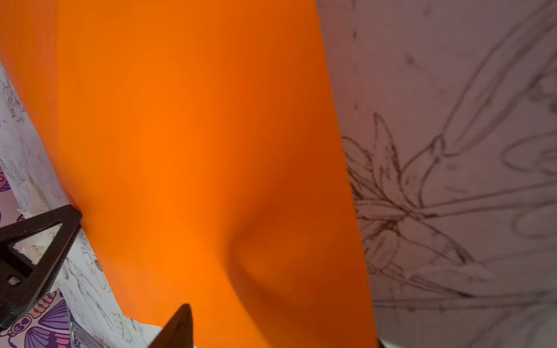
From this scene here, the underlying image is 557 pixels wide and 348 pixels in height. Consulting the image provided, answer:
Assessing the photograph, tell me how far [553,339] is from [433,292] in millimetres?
26

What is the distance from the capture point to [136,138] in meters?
0.105

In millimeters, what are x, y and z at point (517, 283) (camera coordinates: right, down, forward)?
(61, 27, 66)

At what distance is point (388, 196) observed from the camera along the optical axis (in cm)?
7.6

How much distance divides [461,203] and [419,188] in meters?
0.010

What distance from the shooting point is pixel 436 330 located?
8.1cm

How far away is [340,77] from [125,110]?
90 mm

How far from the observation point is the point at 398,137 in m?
0.069

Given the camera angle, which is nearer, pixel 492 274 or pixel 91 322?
pixel 492 274

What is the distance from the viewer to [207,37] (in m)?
0.070

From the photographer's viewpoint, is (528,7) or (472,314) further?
(472,314)

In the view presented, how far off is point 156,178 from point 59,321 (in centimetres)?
68.1

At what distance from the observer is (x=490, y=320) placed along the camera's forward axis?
0.072 meters

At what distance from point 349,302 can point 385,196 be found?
0.142ft

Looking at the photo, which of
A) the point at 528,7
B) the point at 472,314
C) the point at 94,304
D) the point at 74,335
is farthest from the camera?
the point at 74,335

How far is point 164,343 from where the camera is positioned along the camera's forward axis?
0.227 ft

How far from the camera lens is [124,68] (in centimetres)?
9.3

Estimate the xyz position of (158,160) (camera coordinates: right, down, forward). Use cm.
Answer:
(-5.2, -0.5, 10.3)

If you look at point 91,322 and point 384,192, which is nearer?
point 384,192

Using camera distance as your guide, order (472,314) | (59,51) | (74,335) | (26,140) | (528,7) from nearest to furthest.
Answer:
(528,7) → (472,314) → (59,51) → (26,140) → (74,335)

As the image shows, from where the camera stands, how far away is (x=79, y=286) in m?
0.361

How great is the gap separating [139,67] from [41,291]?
0.223 meters

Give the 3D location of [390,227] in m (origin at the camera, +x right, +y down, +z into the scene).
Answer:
(0.035, 0.016, 0.079)
